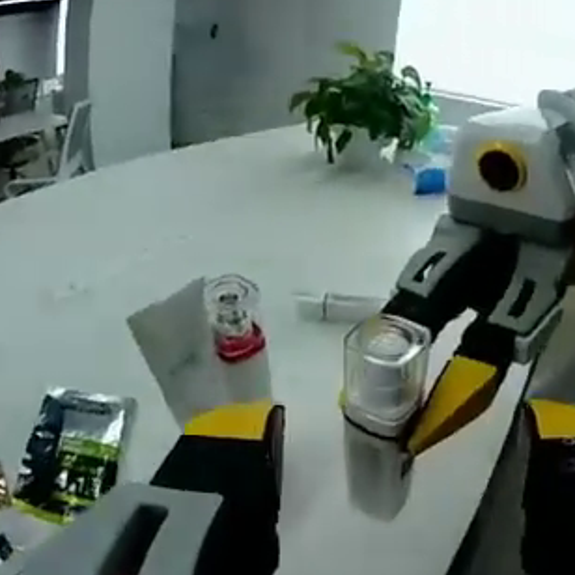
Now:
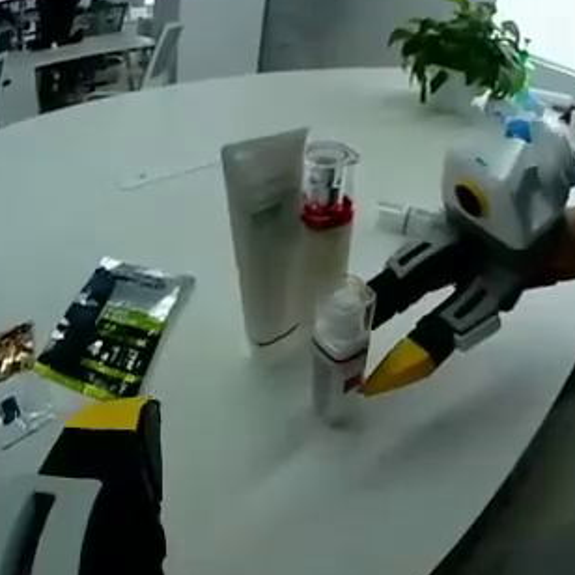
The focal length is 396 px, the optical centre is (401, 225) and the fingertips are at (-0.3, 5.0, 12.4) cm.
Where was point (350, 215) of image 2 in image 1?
[261, 343]
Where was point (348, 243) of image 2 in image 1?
[266, 365]
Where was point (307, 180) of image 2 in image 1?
[214, 319]
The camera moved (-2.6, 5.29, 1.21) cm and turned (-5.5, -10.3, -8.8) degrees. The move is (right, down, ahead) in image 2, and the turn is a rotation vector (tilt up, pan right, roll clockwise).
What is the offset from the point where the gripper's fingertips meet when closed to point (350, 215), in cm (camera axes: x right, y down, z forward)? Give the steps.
In image 1: (261, 343)
Lens distortion: too large to triangulate
Depth ≈ 27.5 cm
Right of the camera = (x - centre x) * depth / focal length = (350 - 401) * 27.5 / 396 = -3.5 cm
Down from the camera = (y - centre y) * depth / focal length = (215 - 225) * 27.5 / 396 = -0.7 cm
Offset = (right, down, depth) - fingertips = (-3.5, -0.7, 27.5) - (-0.3, 5.0, 12.4) = (-3.2, -5.7, 15.1) cm
Would the fingertips close on that exact spot? no
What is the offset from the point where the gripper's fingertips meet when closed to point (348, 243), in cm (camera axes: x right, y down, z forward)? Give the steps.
In image 1: (266, 365)
Lens distortion: too large to triangulate
Depth ≈ 28.9 cm
Right of the camera = (x - centre x) * depth / focal length = (348 - 401) * 28.9 / 396 = -3.9 cm
Down from the camera = (y - centre y) * depth / focal length = (243 - 225) * 28.9 / 396 = 1.3 cm
Offset = (right, down, depth) - fingertips = (-3.9, 1.3, 28.9) - (-0.3, 5.0, 12.4) = (-3.6, -3.7, 16.5) cm
Would the fingertips close on that exact spot? no
